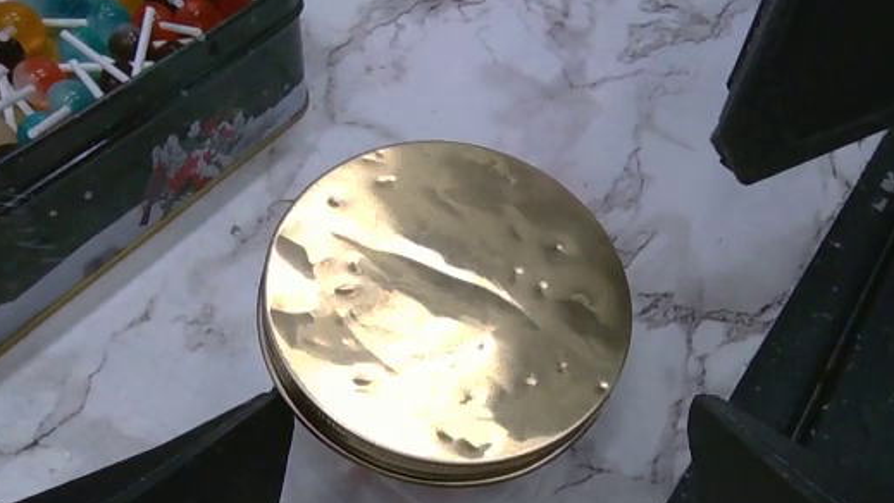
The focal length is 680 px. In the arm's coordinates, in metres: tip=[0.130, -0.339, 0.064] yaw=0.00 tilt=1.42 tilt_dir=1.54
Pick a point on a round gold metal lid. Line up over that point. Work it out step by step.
Round gold metal lid: at (447, 304)
Going straight down, the gripper lands at: (488, 410)
Gap right in the image ≈ -0.012 m
Gap up in the image ≈ 0.018 m
Image right, in the arm's axes = (cos(yaw), sin(yaw)) = (cos(0.00), sin(0.00)) = (1.000, 0.000)
Image up, in the arm's axes = (-sin(yaw), cos(yaw)) = (0.000, 1.000)
Move = gap right * image right + gap up * image up = -0.012 * (1.000, 0.000) + 0.018 * (0.000, 1.000) = (-0.012, 0.018) m
New position = tip + move = (0.130, -0.339) + (-0.012, 0.018) = (0.118, -0.321) m
Length of the move = sqrt((-0.012)^2 + 0.018^2) = 0.022 m
Lined up to begin with (within 0.02 m)? 0.022 >= 0.02, so no
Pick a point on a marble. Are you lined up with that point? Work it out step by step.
Marble: at (572, 42)
Going straight down, the gripper lands at: (488, 410)
Gap right in the image ≈ 0.041 m
Gap up in the image ≈ 0.200 m
Image right, in the arm's axes = (cos(yaw), sin(yaw)) = (cos(0.00), sin(0.00)) = (1.000, 0.000)
Image up, in the arm's axes = (-sin(yaw), cos(yaw)) = (0.000, 1.000)
Move = gap right * image right + gap up * image up = 0.041 * (1.000, 0.000) + 0.200 * (0.000, 1.000) = (0.041, 0.200) m
New position = tip + move = (0.130, -0.339) + (0.041, 0.200) = (0.171, -0.139) m
Length of the move = sqrt(0.041^2 + 0.200^2) = 0.204 m
Lined up (within 0.02 m)? 0.204 >= 0.02, so no
